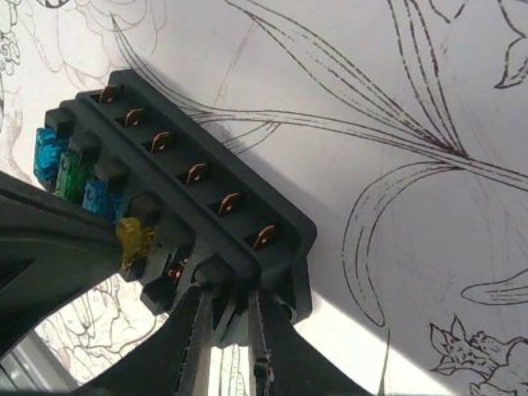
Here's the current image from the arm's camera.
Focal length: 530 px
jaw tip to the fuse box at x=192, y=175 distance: 3.8 centimetres.
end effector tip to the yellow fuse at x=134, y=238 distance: 3.1 centimetres.
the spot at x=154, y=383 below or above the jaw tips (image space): Below.
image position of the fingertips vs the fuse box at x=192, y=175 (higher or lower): Lower.
